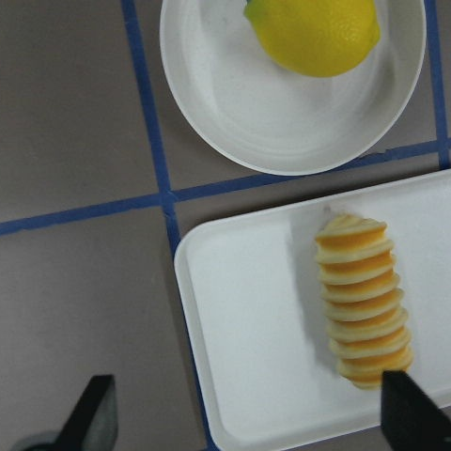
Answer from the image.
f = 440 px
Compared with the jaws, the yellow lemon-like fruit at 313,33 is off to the right.
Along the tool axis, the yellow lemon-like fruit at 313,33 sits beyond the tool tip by 14.6 centimetres.
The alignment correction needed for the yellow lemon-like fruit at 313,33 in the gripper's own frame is 5.3 centimetres to the right and 16.9 centimetres up.
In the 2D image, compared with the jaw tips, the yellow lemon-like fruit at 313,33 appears higher.
